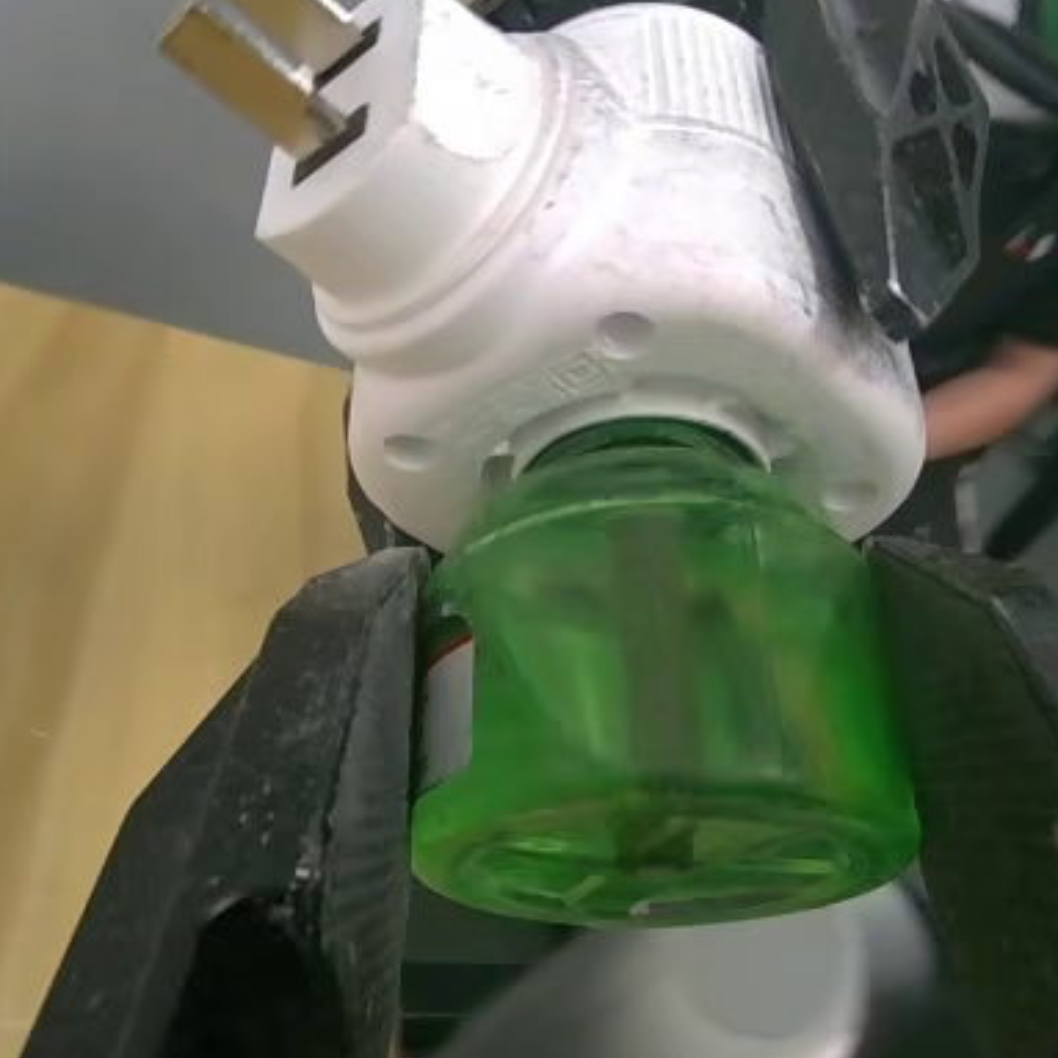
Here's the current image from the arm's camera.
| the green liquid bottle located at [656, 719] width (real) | 1.3 inches |
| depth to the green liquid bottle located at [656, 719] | 3.0 inches |
